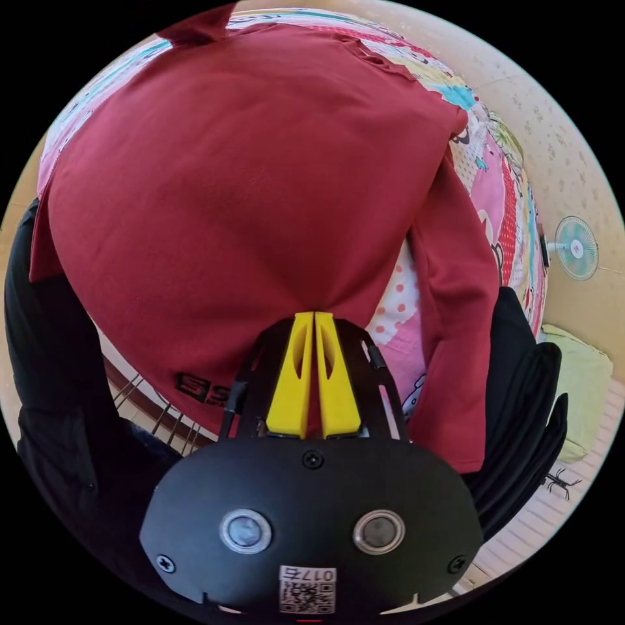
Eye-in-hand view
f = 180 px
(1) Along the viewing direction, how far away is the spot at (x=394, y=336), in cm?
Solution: Close to 14.6 cm.
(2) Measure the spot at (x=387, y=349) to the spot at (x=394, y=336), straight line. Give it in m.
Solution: Close to 0.012 m.
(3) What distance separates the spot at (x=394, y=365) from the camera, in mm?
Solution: 148 mm, roughly.
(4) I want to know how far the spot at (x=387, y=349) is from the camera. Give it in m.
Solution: 0.146 m, roughly.
